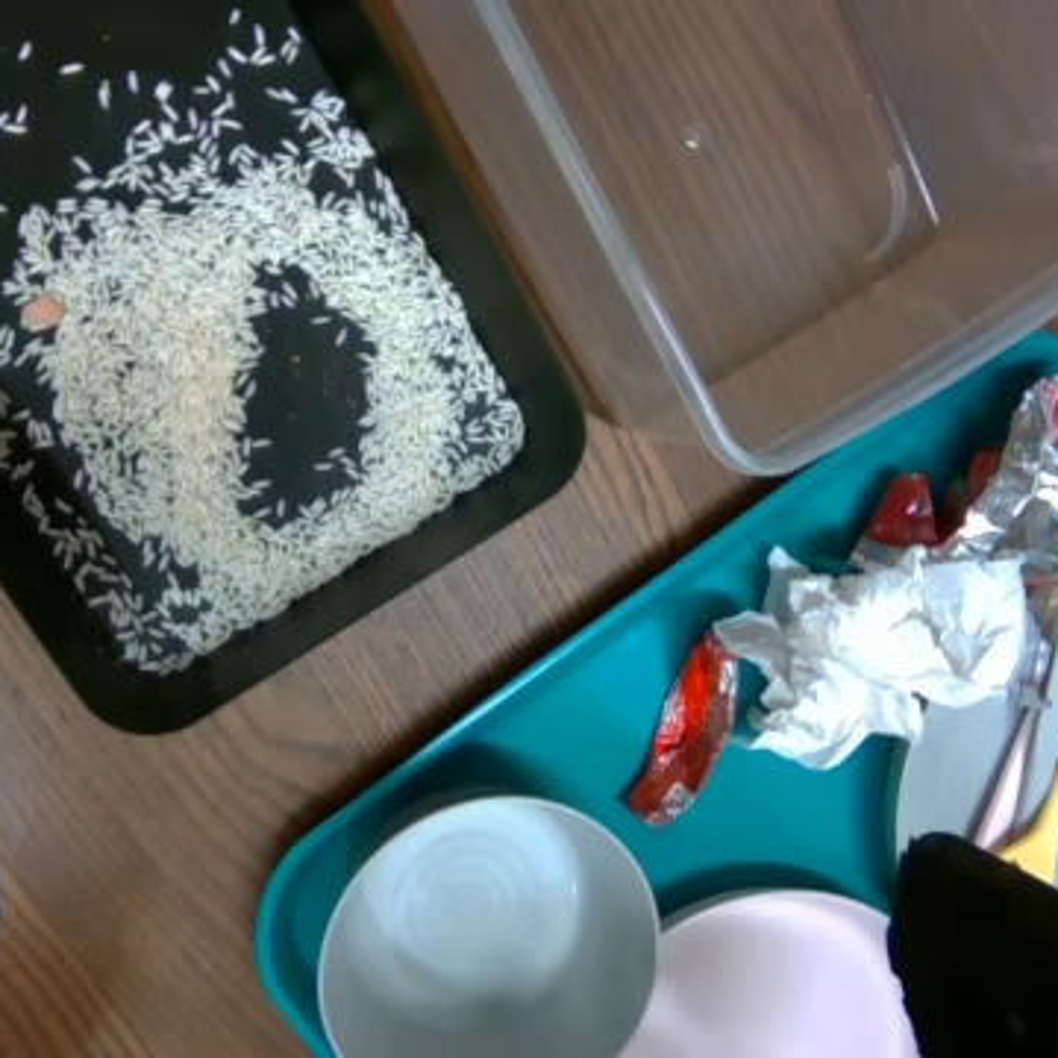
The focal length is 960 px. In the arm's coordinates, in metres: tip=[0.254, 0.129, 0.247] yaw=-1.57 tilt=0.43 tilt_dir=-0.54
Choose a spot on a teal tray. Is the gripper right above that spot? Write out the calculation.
Teal tray: at (783, 827)
Where the gripper would land: (277, 559)
Gap right in the picture: about 0.206 m
Gap up in the picture: about -0.115 m
Picture right, in the arm's axes = (cos(yaw), sin(yaw)) = (cos(-1.57), sin(-1.57)) = (0.001, -1.000)
Picture up, in the arm's axes = (-sin(yaw), cos(yaw)) = (1.000, 0.001)
Move = gap right * picture right + gap up * picture up = 0.206 * (0.001, -1.000) + (-0.115) * (1.000, 0.001) = (-0.115, -0.206) m
New position = tip + move = (0.254, 0.129) + (-0.115, -0.206) = (0.139, -0.077) m
Length of the move = sqrt((-0.115)^2 + (-0.206)^2) = 0.236 m
Lined up (within 0.02 m)? 0.236 >= 0.02, so no
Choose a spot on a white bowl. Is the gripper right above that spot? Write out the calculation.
White bowl: at (489, 941)
Where the gripper would land: (277, 559)
Gap right in the picture: about 0.081 m
Gap up in the picture: about -0.151 m
Picture right, in the arm's axes = (cos(yaw), sin(yaw)) = (cos(-1.57), sin(-1.57)) = (0.001, -1.000)
Picture up, in the arm's axes = (-sin(yaw), cos(yaw)) = (1.000, 0.001)
Move = gap right * picture right + gap up * picture up = 0.081 * (0.001, -1.000) + (-0.151) * (1.000, 0.001) = (-0.151, -0.081) m
New position = tip + move = (0.254, 0.129) + (-0.151, -0.081) = (0.103, 0.048) m
Length of the move = sqrt((-0.151)^2 + (-0.081)^2) = 0.171 m
Lined up (within 0.02 m)? 0.171 >= 0.02, so no
